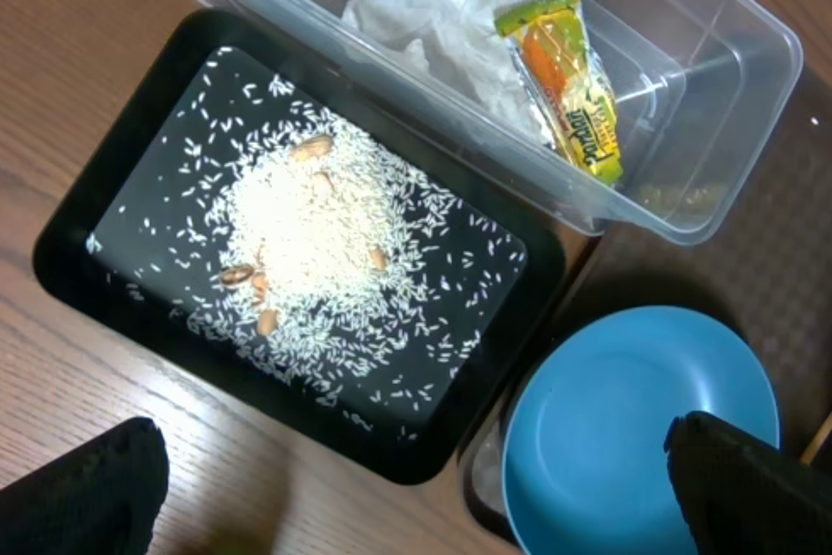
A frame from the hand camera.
Q1. Determine the axial distance between the fingertips and the black tray at (403, 459).
a) 42 centimeters b) 20 centimeters
A1. b

Q2. The snack wrapper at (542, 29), relative to the gripper: left side or right side?
a) right b) left
A2. a

Q3. How far does the hand need to go straight ahead to be even with the snack wrapper?
a) 40 centimeters b) 28 centimeters
A3. b

Q4. What's the left-right and up-down distance between where the gripper is pointing and the black tray at (403, 459)?
a) left: 1 centimeter; up: 22 centimeters b) left: 1 centimeter; down: 22 centimeters
A4. b

